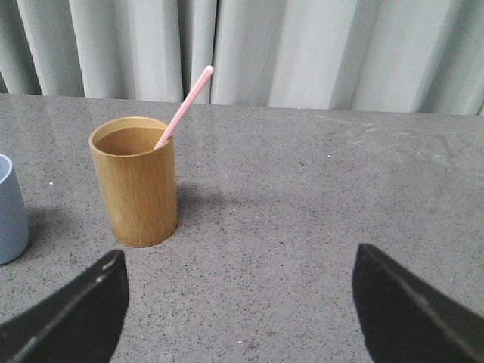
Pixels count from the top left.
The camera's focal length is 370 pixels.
<question>Is the gripper going to be short of the bamboo holder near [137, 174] even after moving 20 inches in the direction it points? Write 1 for yes and 0 for no.</question>
<answer>0</answer>
<question>how much to nudge the hand left or right for the bamboo holder
Use inches.</question>
<answer>4.1 inches left.</answer>
